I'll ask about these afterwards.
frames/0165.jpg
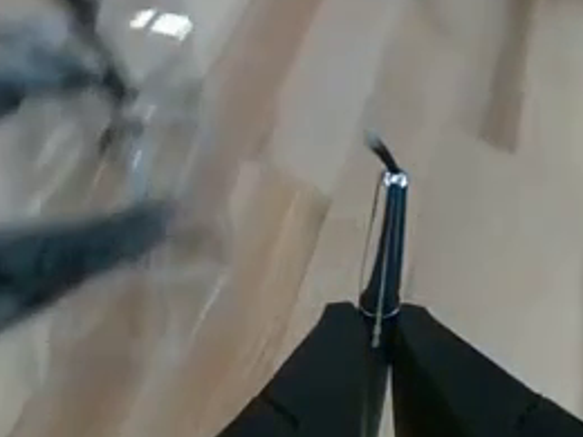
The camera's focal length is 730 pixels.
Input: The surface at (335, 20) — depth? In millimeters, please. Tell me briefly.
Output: About 410 millimeters from the camera.
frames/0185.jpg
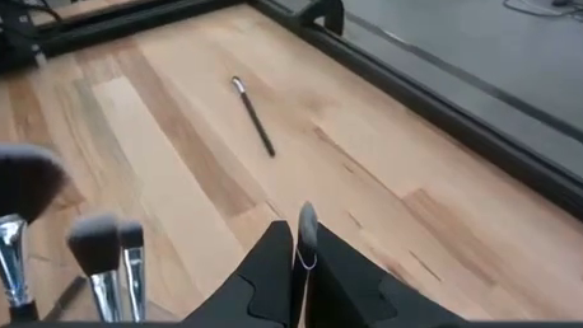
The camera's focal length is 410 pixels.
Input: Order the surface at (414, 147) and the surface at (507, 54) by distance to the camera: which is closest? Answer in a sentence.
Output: Pretty sure it's the surface at (414, 147).
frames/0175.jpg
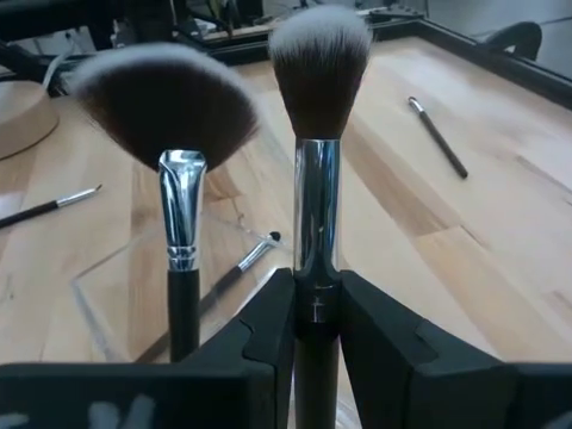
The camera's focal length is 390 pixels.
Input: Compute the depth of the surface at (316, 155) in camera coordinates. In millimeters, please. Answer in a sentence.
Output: I'd estimate 91 millimeters.
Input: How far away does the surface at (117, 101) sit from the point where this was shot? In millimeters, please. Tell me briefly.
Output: Depth: 127 millimeters.
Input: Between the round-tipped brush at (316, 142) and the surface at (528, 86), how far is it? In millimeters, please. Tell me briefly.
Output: Around 410 millimeters, point to point.
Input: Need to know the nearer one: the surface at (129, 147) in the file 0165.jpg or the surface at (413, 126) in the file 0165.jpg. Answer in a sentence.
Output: The surface at (129, 147) in the file 0165.jpg sits closer.
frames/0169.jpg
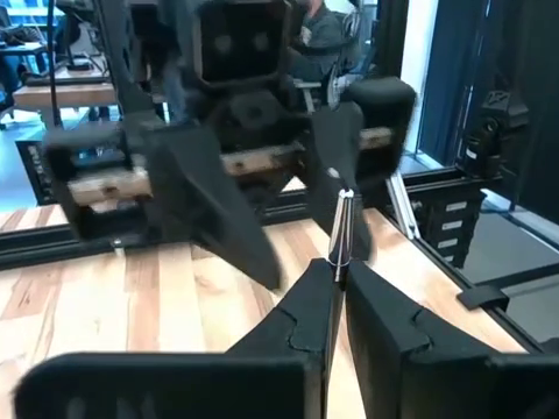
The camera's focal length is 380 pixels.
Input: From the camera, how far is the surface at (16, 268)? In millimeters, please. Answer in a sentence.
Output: It's roughly 535 millimeters from the lens.
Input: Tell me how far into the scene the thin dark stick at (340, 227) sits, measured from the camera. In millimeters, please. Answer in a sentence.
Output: I'd say 103 millimeters.
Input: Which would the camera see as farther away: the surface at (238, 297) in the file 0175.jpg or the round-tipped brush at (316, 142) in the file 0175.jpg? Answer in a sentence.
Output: The surface at (238, 297) in the file 0175.jpg is further.
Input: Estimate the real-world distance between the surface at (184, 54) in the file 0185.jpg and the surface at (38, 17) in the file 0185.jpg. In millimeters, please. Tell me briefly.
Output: approx 236 millimeters
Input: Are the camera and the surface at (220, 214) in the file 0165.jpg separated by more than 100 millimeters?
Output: Yes.
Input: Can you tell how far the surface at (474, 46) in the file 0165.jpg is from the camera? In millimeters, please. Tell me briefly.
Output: 438 millimeters.
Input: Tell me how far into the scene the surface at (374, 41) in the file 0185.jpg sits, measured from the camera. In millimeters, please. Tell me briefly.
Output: Approximately 2358 millimeters.
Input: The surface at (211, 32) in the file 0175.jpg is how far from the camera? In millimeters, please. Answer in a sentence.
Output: That's 562 millimeters.
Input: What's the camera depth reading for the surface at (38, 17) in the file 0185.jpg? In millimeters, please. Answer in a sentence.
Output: The depth is 558 millimeters.
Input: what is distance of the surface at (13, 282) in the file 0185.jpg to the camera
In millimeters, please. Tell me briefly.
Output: Estimated at 190 millimeters.
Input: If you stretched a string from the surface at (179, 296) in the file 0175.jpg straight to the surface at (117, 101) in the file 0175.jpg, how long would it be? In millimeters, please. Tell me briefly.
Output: 72 millimeters
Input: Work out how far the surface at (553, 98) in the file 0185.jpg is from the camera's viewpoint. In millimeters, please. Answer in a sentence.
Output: The camera is 1941 millimeters from the surface at (553, 98) in the file 0185.jpg.
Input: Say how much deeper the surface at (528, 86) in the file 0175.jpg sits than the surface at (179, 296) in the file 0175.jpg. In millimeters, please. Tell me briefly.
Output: Just about 257 millimeters.
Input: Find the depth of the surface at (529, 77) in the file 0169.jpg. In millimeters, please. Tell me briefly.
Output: About 2020 millimeters.
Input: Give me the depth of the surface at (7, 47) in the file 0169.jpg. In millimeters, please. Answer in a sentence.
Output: I'd estimate 3204 millimeters.
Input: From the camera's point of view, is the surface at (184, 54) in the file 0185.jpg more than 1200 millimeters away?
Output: No.
